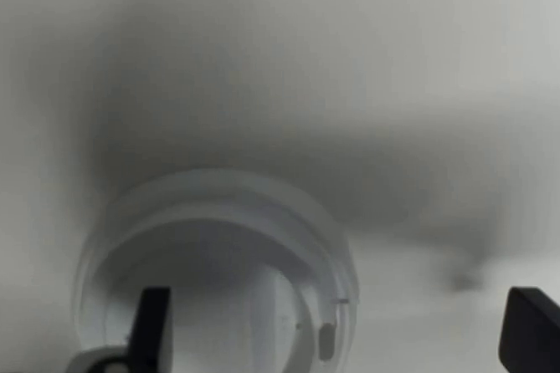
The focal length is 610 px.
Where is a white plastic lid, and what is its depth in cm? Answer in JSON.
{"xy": [220, 235], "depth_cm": 16.3}
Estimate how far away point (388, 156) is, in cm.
16.7
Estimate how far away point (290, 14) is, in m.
0.15
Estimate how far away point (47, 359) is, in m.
0.20
